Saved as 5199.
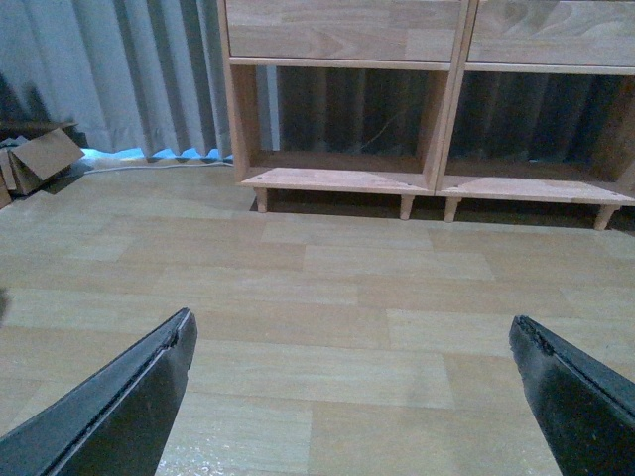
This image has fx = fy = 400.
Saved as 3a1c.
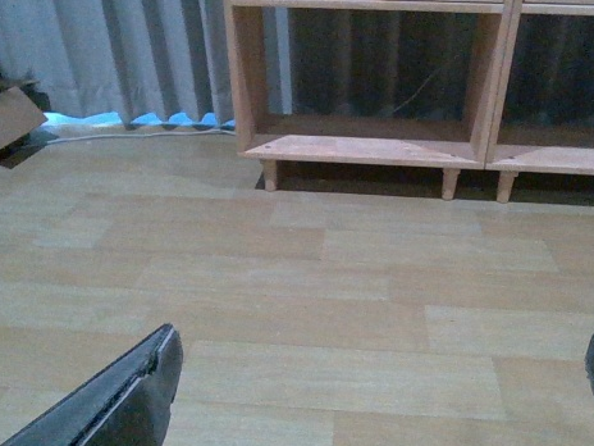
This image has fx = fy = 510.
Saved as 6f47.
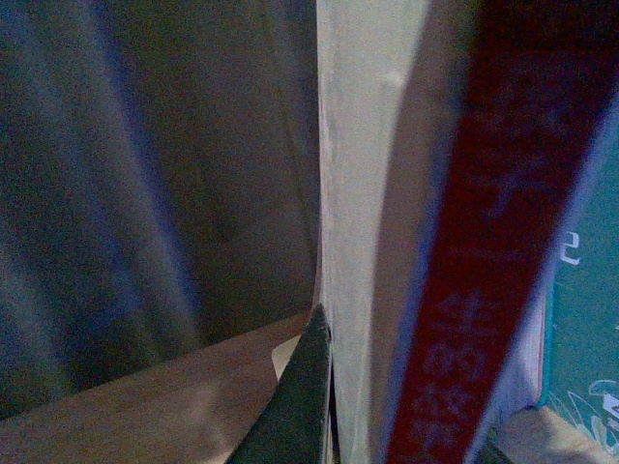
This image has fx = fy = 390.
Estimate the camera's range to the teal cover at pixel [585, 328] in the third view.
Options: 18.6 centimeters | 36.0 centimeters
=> 18.6 centimeters
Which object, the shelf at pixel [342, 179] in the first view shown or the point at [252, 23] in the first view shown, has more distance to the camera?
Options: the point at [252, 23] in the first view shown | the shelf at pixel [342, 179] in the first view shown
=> the shelf at pixel [342, 179] in the first view shown
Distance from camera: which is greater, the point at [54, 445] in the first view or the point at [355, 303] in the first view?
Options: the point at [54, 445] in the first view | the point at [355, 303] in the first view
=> the point at [355, 303] in the first view
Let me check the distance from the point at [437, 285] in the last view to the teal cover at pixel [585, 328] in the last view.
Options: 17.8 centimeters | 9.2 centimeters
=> 17.8 centimeters
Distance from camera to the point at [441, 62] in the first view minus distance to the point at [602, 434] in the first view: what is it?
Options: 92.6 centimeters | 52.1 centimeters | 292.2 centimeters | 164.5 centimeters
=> 92.6 centimeters
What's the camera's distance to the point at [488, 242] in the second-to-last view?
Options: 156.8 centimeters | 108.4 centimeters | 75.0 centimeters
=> 108.4 centimeters
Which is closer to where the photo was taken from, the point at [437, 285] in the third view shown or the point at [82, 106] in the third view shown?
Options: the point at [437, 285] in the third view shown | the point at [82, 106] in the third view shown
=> the point at [437, 285] in the third view shown
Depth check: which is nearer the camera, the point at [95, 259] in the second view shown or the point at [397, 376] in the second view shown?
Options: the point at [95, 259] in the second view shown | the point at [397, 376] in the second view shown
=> the point at [397, 376] in the second view shown
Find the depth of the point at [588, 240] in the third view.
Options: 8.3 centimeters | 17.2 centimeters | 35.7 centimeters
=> 17.2 centimeters
